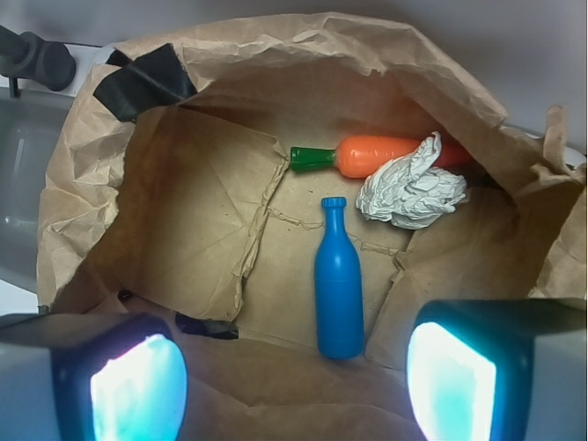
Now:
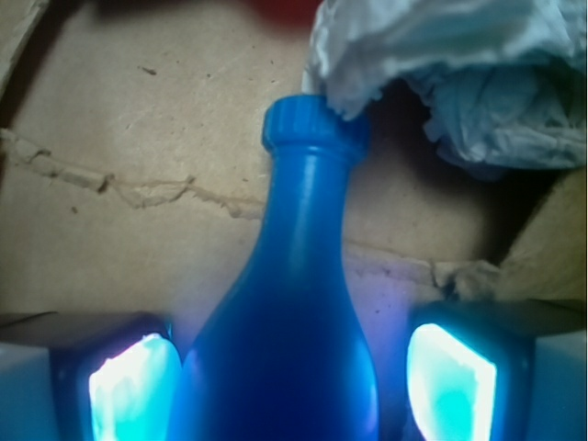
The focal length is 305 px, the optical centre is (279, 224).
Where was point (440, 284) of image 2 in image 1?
[391, 254]
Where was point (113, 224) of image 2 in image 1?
[300, 234]
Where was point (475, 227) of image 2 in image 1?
[403, 239]
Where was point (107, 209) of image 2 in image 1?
[298, 230]
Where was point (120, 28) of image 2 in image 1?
[302, 177]
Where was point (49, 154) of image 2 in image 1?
[283, 214]
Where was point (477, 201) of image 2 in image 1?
[404, 232]
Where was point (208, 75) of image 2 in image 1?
[327, 193]
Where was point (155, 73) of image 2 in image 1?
[312, 192]
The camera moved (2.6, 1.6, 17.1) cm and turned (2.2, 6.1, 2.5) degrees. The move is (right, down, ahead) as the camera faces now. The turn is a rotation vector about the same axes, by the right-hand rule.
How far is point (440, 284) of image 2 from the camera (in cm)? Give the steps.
In image 1: (391, 254)
Lens distortion: small
Without the rotation = (391, 254) rotated by (-2.2, -6.1, -2.5) degrees = (357, 261)
Disparity in x = 357 − 440 = -83 px
Pixels from centre = 357 − 279 = 78 px
Depth = (focal length × move right − pixels from centre × move ahead) ÷ disparity = (305 × 2.6 − 78 × 17.1) ÷ (-83) = (793 − 1333.8) ÷ (-83) = -540.8 ÷ (-83) = 6.5 cm
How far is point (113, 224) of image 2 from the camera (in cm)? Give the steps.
In image 1: (300, 234)
Lens distortion: small
Without the rotation = (300, 234) rotated by (-2.2, -6.1, -2.5) degrees = (268, 246)
Disparity in x = 268 − 113 = 155 px
Pixels from centre = 268 − 279 = -11 px
Depth = (focal length × move right − pixels from centre × move ahead) ÷ disparity = (305 × 2.6 − (-11) × 17.1) ÷ 155 = (793 − (-188.1)) ÷ 155 = 981.1 ÷ 155 = 6.3 cm
